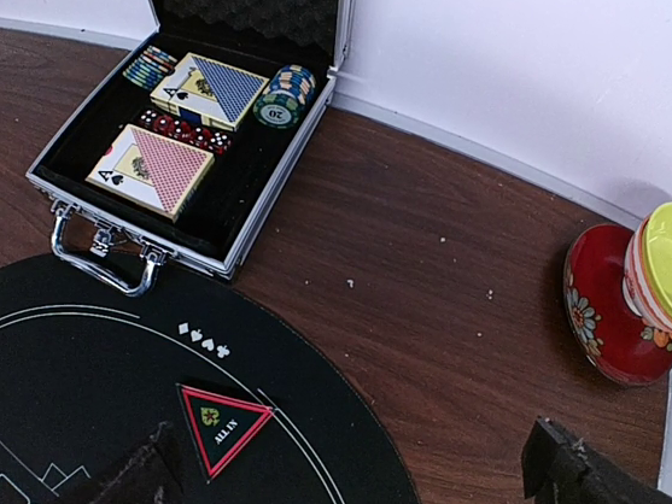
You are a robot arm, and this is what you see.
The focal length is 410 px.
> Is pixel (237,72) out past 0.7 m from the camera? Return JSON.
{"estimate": false}
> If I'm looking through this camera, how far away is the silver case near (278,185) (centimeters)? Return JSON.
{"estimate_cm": 30.8}
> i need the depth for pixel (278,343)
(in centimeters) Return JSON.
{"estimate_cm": 27.5}
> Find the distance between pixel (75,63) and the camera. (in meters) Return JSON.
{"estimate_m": 0.374}
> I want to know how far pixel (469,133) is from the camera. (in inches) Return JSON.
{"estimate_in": 15.3}
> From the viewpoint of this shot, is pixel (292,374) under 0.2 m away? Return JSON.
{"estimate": false}
